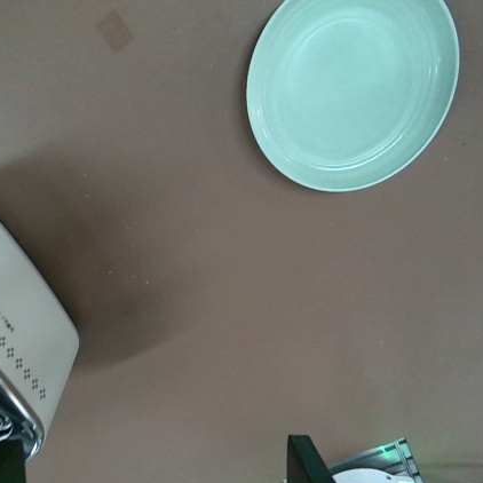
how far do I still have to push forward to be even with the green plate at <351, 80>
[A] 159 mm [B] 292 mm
B
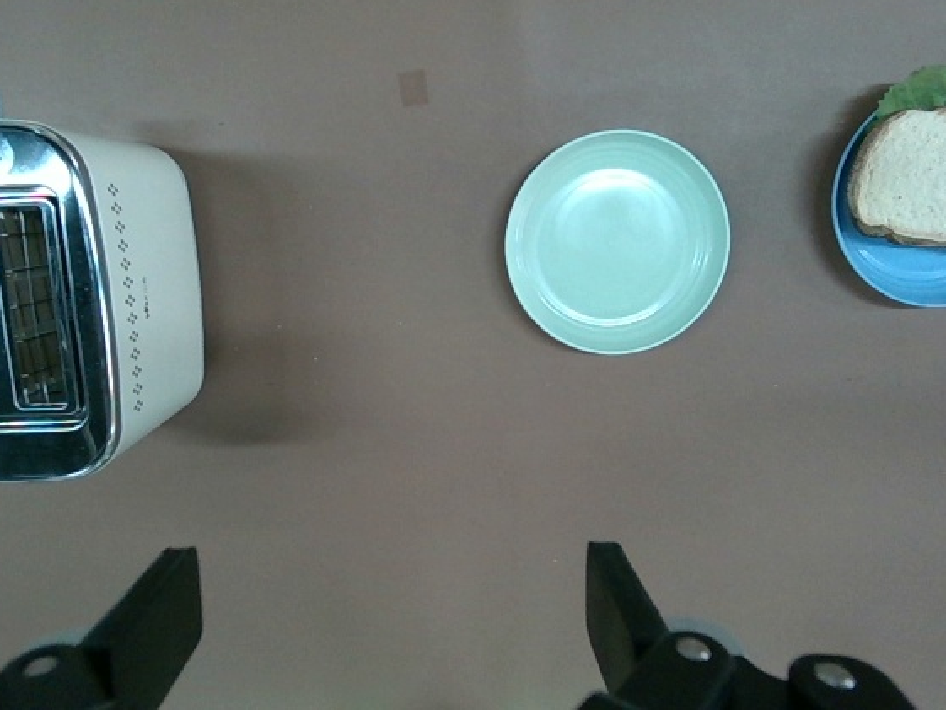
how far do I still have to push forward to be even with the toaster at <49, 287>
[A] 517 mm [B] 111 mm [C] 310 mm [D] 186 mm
C
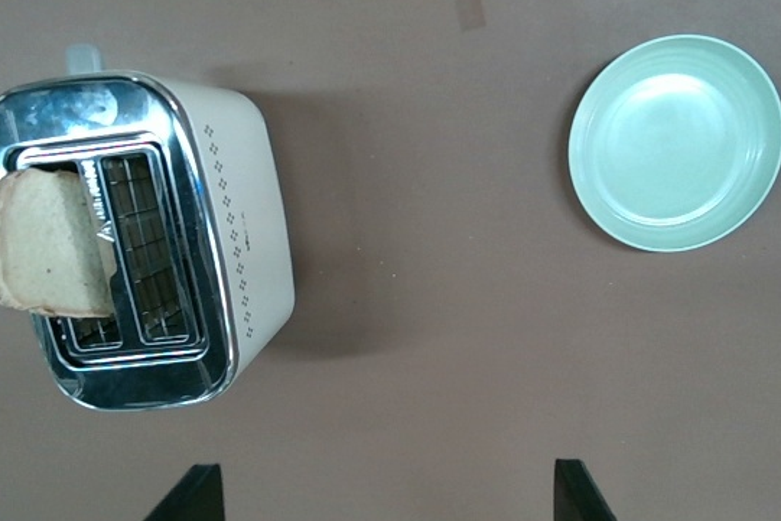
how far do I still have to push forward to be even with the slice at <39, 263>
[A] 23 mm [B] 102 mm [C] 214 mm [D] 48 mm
C
